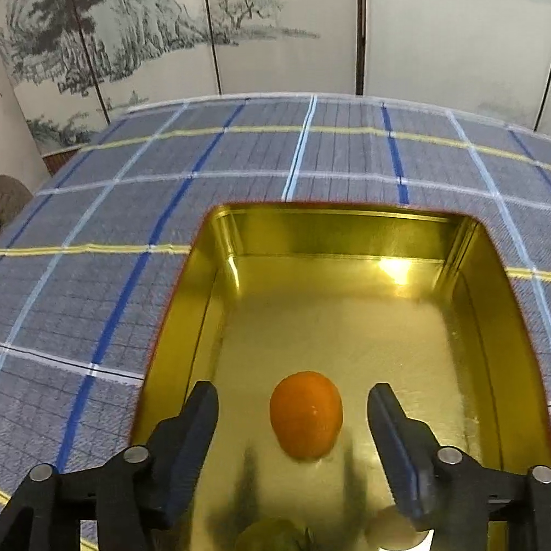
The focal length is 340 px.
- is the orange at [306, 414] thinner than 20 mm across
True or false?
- False
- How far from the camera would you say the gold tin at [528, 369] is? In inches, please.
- 5.0 in
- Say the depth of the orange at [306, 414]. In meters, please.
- 0.139 m
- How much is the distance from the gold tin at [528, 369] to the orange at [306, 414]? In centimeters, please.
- 10.8 cm
